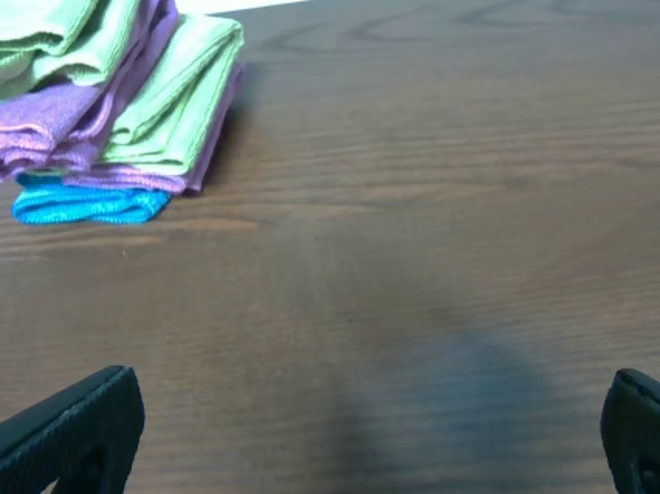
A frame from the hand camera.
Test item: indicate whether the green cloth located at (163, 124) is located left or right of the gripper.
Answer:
Left.
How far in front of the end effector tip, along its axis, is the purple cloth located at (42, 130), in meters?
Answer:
0.187 meters.
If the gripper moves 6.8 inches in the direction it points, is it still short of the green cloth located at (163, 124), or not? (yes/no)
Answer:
Yes.
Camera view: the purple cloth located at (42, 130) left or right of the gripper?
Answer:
Left.
